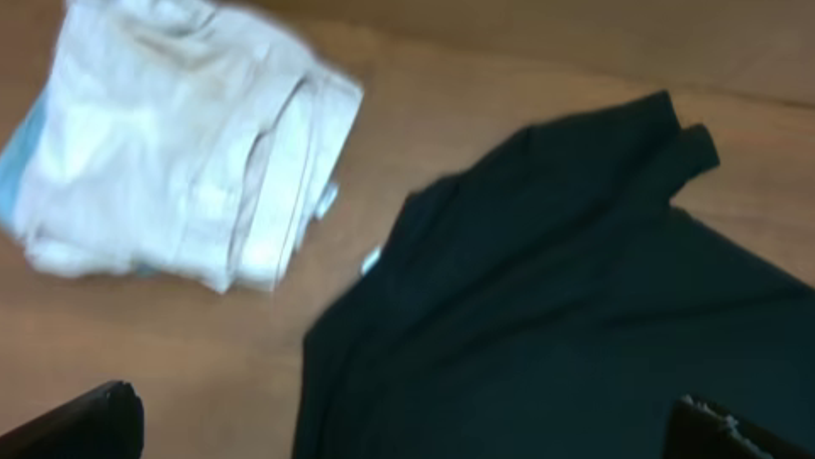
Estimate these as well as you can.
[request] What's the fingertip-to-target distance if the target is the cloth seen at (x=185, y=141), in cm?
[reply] 45.0
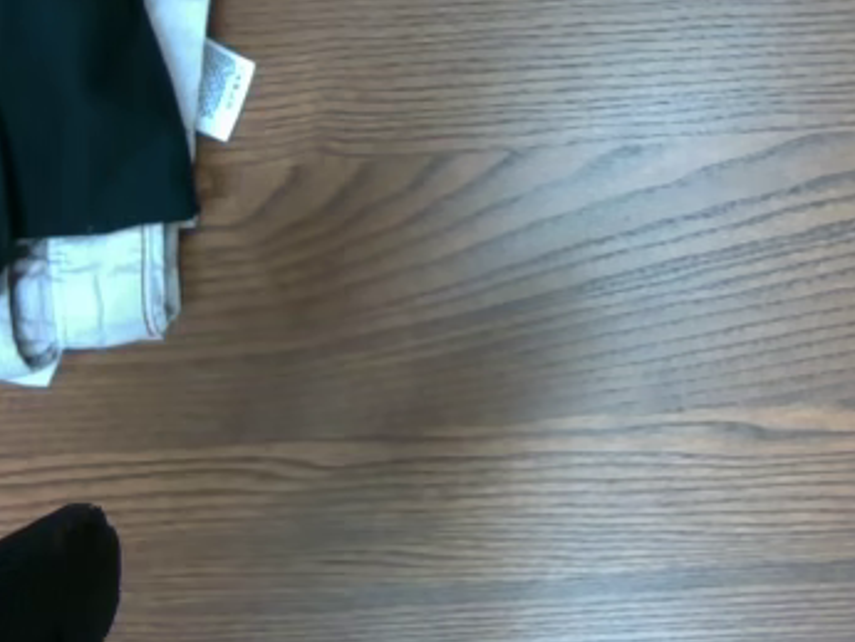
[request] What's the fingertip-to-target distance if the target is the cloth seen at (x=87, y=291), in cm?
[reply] 24.5
